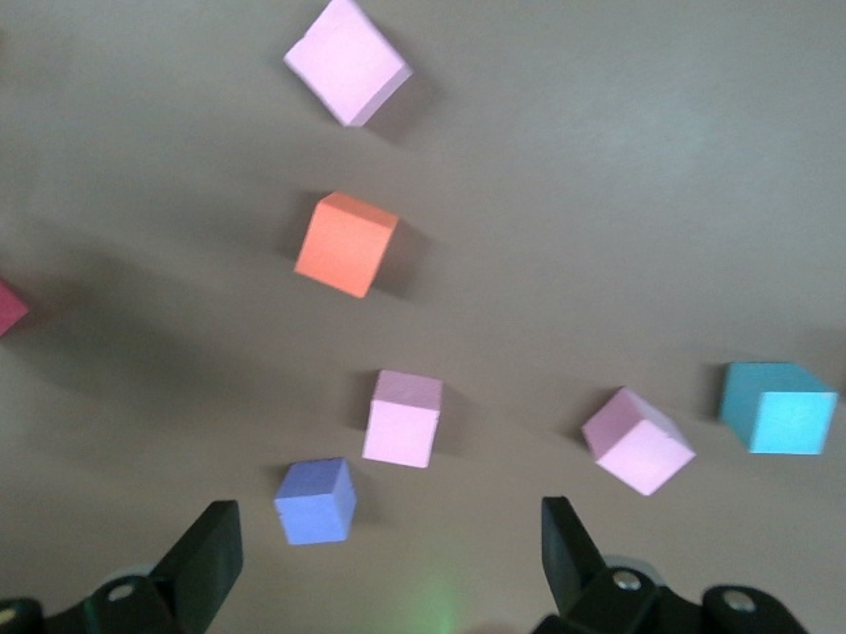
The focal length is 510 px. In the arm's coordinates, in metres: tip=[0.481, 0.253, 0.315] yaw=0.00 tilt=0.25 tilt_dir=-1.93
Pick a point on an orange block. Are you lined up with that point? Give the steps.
Orange block: at (346, 243)
Going straight down, the gripper lands at: (441, 265)
Offset right in the image ≈ -0.071 m
Offset up in the image ≈ 0.032 m
Image right, in the arm's axes = (cos(yaw), sin(yaw)) = (cos(0.00), sin(0.00)) = (1.000, 0.000)
Image up, in the arm's axes = (-sin(yaw), cos(yaw)) = (0.000, 1.000)
Move = offset right × image right + offset up × image up = -0.071 × (1.000, 0.000) + 0.032 × (0.000, 1.000) = (-0.071, 0.032) m
Target = tip + move = (0.481, 0.253) + (-0.071, 0.032) = (0.410, 0.285) m
Distance to move = √((-0.071)² + 0.032²) = 0.078 m
Lined up (within 0.02 m)? 0.078 ≥ 0.02, so no
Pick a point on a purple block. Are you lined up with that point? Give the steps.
Purple block: at (319, 502)
Going straight down, the gripper lands at: (441, 265)
Offset right in the image ≈ -0.115 m
Offset up in the image ≈ -0.218 m
Image right, in the arm's axes = (cos(yaw), sin(yaw)) = (cos(0.00), sin(0.00)) = (1.000, 0.000)
Image up, in the arm's axes = (-sin(yaw), cos(yaw)) = (0.000, 1.000)
Move = offset right × image right + offset up × image up = -0.115 × (1.000, 0.000) + (-0.218) × (0.000, 1.000) = (-0.115, -0.218) m
Target = tip + move = (0.481, 0.253) + (-0.115, -0.218) = (0.366, 0.035) m
Distance to move = √((-0.115)² + (-0.218)²) = 0.246 m
Lined up (within 0.02 m)? 0.246 ≥ 0.02, so no
